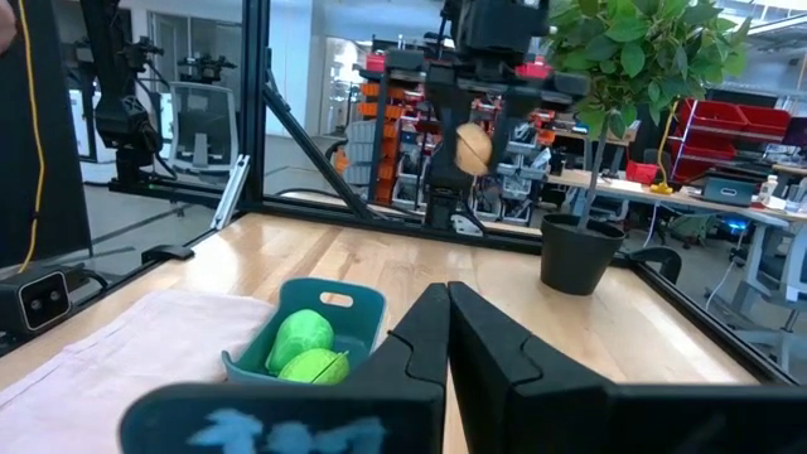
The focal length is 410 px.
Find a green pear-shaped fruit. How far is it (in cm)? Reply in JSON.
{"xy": [304, 332], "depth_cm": 34.2}
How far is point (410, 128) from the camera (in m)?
2.486
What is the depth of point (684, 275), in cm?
300.1
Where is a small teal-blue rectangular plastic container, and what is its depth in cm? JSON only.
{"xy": [354, 320], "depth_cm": 40.1}
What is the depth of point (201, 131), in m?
2.951
